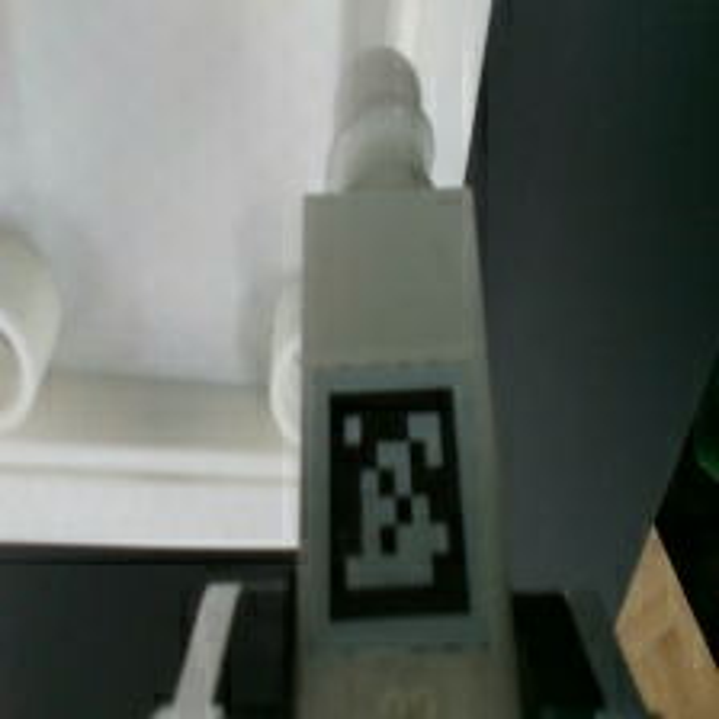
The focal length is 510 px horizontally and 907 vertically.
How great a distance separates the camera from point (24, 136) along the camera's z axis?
0.577 ft

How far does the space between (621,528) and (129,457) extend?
250 millimetres

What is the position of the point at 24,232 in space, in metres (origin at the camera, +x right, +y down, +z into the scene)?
(-0.125, -0.025, 0.187)

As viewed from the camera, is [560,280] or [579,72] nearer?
[579,72]

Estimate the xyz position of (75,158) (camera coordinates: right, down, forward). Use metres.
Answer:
(-0.103, -0.039, 0.181)

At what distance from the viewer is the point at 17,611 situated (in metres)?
0.251

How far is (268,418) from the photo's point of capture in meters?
0.209

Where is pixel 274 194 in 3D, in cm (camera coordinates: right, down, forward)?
(-3.4, -3.4, 19.4)

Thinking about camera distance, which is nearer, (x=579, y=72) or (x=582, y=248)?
(x=579, y=72)

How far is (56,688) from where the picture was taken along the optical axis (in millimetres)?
273

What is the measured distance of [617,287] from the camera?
0.753 ft

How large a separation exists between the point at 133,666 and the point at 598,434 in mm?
254

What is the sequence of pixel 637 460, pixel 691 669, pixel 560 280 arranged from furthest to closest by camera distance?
1. pixel 691 669
2. pixel 637 460
3. pixel 560 280

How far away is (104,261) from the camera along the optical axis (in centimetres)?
19.4

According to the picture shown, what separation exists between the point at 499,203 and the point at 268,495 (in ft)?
0.382

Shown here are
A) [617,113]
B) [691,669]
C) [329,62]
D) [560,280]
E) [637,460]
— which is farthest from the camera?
[691,669]

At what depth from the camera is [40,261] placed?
7.45 inches

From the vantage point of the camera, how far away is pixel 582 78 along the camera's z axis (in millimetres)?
195

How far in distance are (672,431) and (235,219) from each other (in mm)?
225

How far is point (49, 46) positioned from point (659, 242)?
0.795 ft

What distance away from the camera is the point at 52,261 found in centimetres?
19.2

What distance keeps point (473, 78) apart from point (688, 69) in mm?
100

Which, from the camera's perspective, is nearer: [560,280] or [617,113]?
[617,113]
